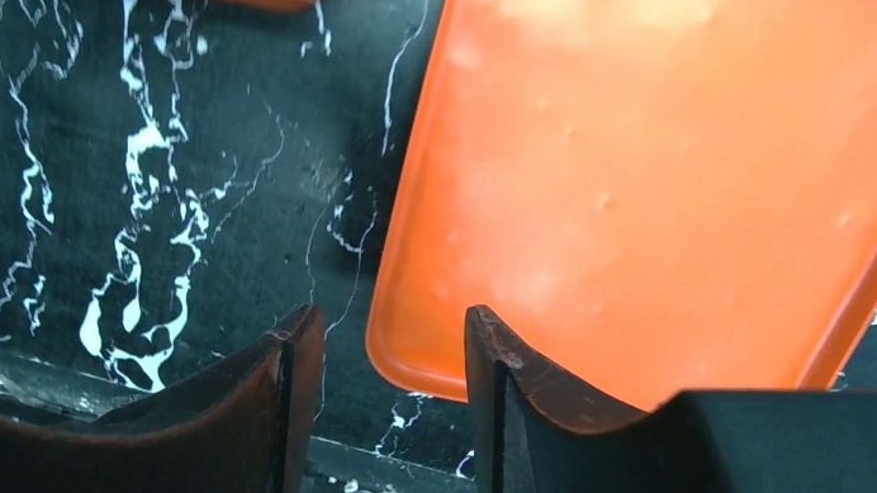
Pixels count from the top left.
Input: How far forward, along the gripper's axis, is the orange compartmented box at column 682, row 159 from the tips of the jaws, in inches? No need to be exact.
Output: About 3 inches, forward only.
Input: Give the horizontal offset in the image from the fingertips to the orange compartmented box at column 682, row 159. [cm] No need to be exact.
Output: Estimate: 10 centimetres right.
